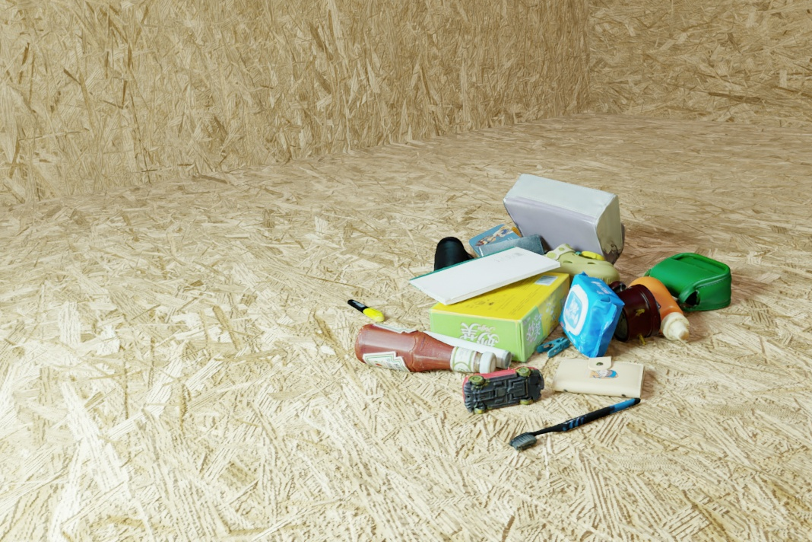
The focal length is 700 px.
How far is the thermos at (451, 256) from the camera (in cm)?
132.7
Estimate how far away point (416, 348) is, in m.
0.967
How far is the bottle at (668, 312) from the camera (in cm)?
108.0
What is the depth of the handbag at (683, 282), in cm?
117.8
